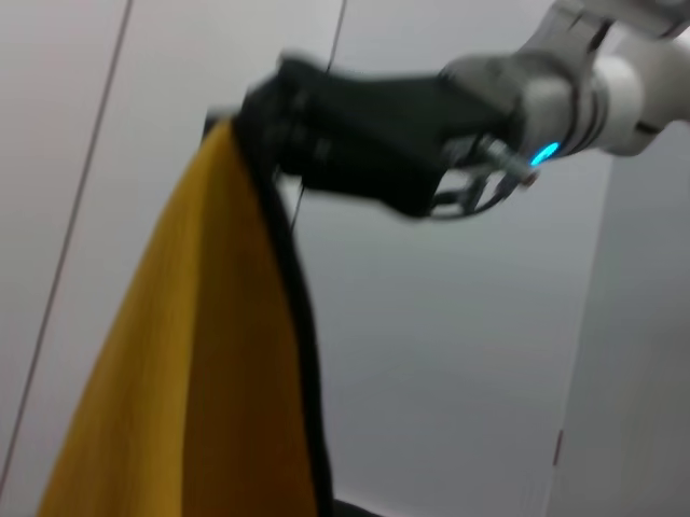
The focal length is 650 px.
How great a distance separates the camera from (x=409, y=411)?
822mm

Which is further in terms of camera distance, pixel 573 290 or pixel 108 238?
pixel 573 290

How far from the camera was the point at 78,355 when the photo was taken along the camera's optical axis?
0.572 m

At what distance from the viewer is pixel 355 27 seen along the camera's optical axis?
87.3 centimetres

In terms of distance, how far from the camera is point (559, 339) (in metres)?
0.798

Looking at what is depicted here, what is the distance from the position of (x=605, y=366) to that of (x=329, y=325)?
1.247 ft

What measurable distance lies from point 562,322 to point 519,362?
71mm

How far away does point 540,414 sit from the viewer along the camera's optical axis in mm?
793

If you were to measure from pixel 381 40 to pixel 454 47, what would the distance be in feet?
0.315

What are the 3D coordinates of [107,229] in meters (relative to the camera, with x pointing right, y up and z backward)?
(-0.202, 0.028, -0.579)

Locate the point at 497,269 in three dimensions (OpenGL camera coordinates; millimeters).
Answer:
(198, -10, -817)

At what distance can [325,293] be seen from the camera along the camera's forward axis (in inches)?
33.59

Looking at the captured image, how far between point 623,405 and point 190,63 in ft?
2.315

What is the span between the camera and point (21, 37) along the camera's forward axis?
487 millimetres

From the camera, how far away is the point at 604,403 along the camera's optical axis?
90.6 cm

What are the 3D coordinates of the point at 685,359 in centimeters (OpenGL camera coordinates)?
(45.9, -13.0, -87.7)

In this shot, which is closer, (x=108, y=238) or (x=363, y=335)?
(x=108, y=238)

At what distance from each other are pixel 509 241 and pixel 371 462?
12.83 inches

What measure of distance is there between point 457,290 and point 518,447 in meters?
0.201

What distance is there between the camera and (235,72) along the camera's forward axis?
2.356 feet

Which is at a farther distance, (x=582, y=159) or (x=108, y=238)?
(x=582, y=159)
